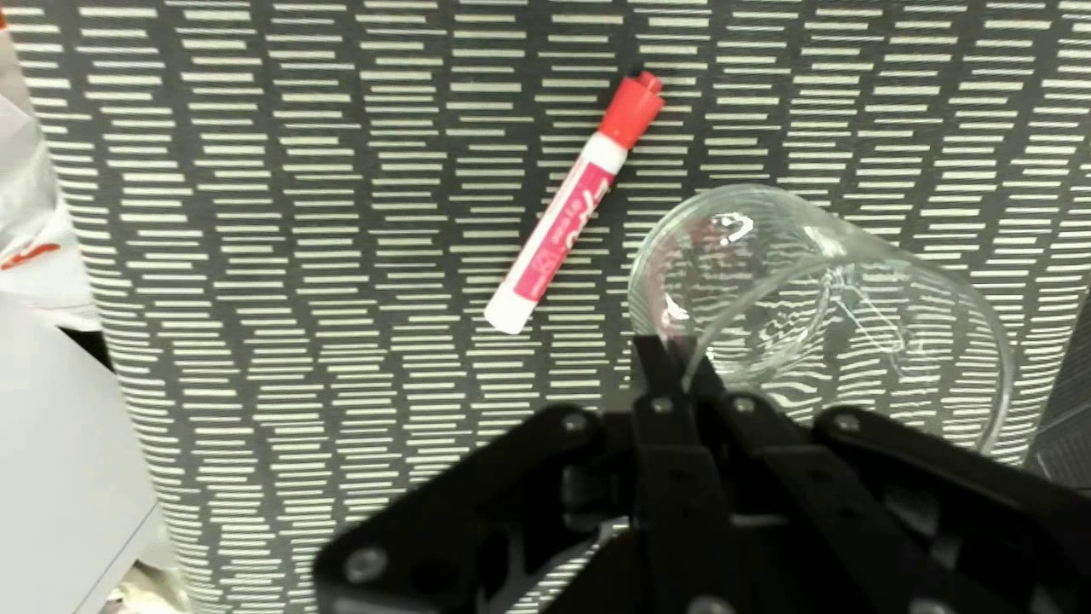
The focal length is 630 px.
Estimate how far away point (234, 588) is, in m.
0.344
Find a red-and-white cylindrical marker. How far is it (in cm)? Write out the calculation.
Location: (637, 103)
Opposite edges: (499, 330), (653, 75)
Span in pixels = √((653 - 499)² + (330 - 75)²) = 298 px
Physical span ≈ 12.1 cm
Distance = focal length × physical span / span in pixels = 630 × 12.1 / 298 = 25.6 cm
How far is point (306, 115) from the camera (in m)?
0.248
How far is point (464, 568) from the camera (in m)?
0.086
